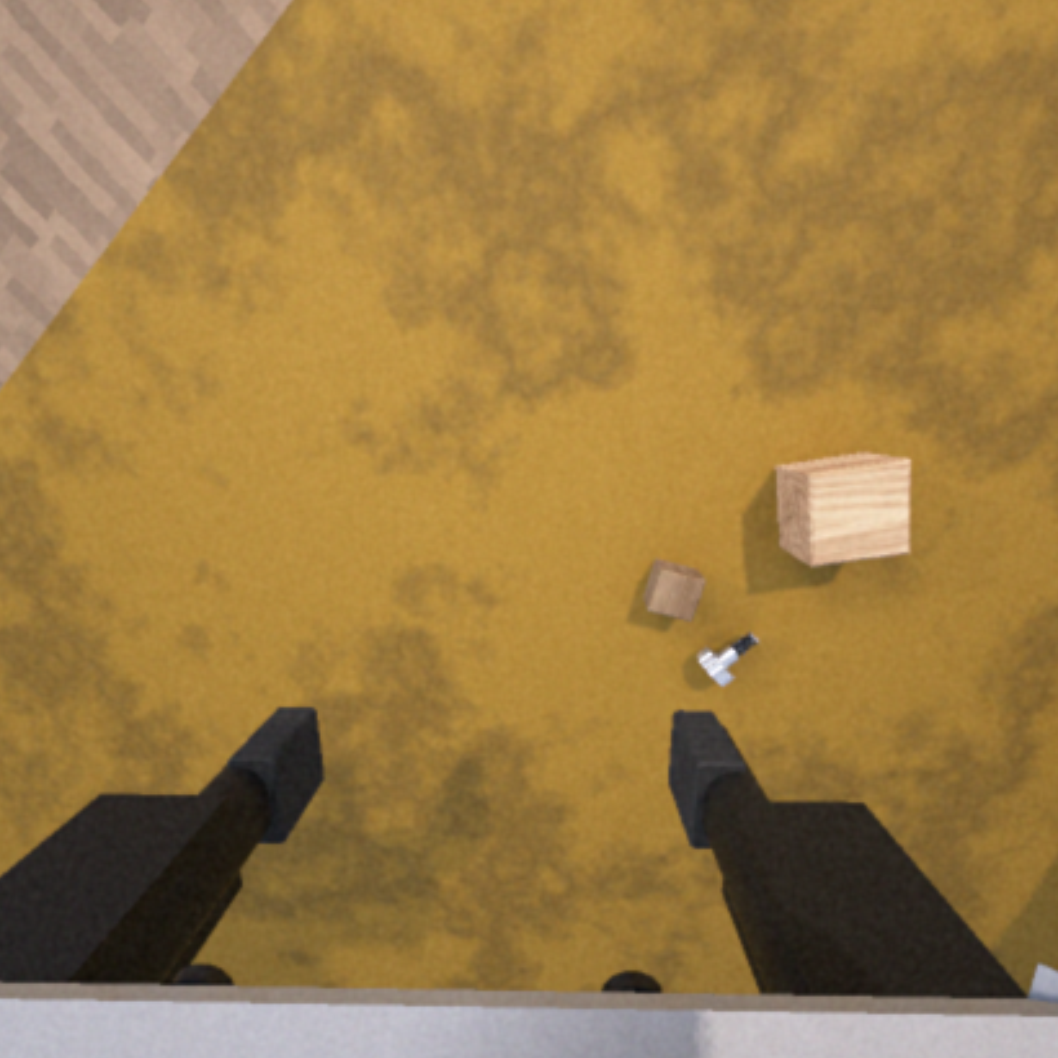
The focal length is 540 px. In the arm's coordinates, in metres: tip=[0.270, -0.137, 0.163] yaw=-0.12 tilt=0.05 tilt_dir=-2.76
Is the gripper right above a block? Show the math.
Block: pixel (674, 589)
Going straight down, the gripper lands at: (539, 553)
Offset right in the picture ≈ 0.061 m
Offset up in the picture ≈ -0.011 m
Picture right, in the arm's axes = (cos(yaw), sin(yaw)) = (cos(-0.12), sin(-0.12)) = (0.993, -0.120)
Picture up, in the arm's axes = (-sin(yaw), cos(yaw)) = (0.120, 0.993)
Move = offset right × picture right + offset up × picture up = 0.061 × (0.993, -0.120) + (-0.011) × (0.120, 0.993) = (0.059, -0.018) m
New position = tip + move = (0.270, -0.137) + (0.059, -0.018) = (0.329, -0.155) m
Length of the move = √(0.059² + (-0.018)²) = 0.062 m
Lined up (within 0.02 m)? 0.062 ≥ 0.02, so no
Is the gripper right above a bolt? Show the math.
Bolt: pixel (726, 659)
Going straight down, the gripper lands at: (539, 553)
Offset right in the picture ≈ 0.089 m
Offset up in the picture ≈ -0.048 m
Picture right, in the arm's axes = (cos(yaw), sin(yaw)) = (cos(-0.12), sin(-0.12)) = (0.993, -0.120)
Picture up, in the arm's axes = (-sin(yaw), cos(yaw)) = (0.120, 0.993)
Move = offset right × picture right + offset up × picture up = 0.089 × (0.993, -0.120) + (-0.048) × (0.120, 0.993) = (0.083, -0.058) m
New position = tip + move = (0.270, -0.137) + (0.083, -0.058) = (0.353, -0.195) m
Length of the move = √(0.083² + (-0.058)²) = 0.101 m
Lined up (within 0.02 m)? 0.101 ≥ 0.02, so no
